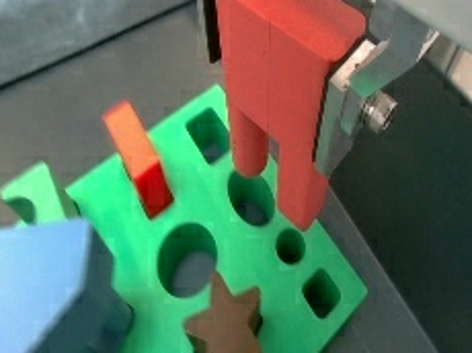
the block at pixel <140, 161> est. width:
2.7 cm
